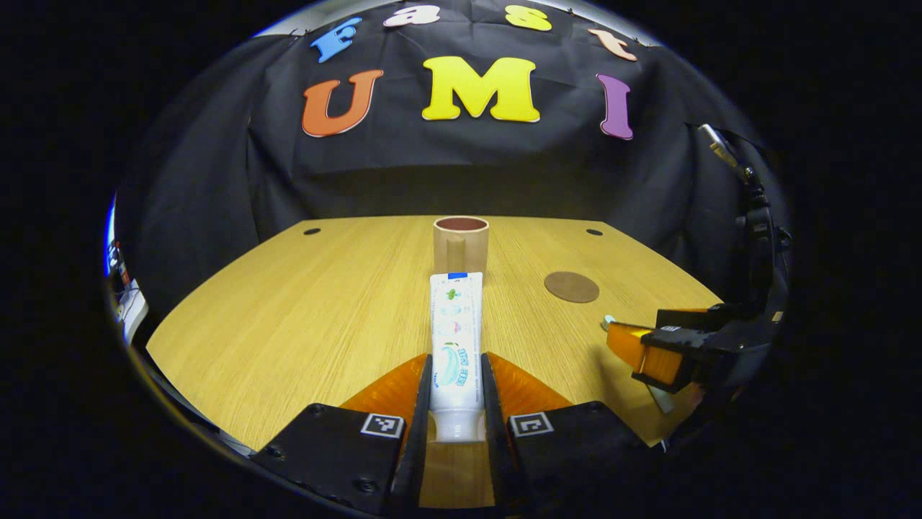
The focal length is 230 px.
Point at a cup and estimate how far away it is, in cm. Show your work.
Pixel: (459, 251)
Opposite edges: (433, 244), (486, 245)
Size in pixels = √((486 − 433)² + (245 − 244)²) = 53 px
Real size ≈ 6.7 cm
Distance = focal length × real size ÷ size in pixels = 230 × 6.7 ÷ 53 = 29.1 cm
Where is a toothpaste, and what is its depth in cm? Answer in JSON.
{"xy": [456, 402], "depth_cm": 10.1}
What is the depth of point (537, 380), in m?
0.106
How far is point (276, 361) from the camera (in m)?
0.167
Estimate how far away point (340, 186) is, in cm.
57.7
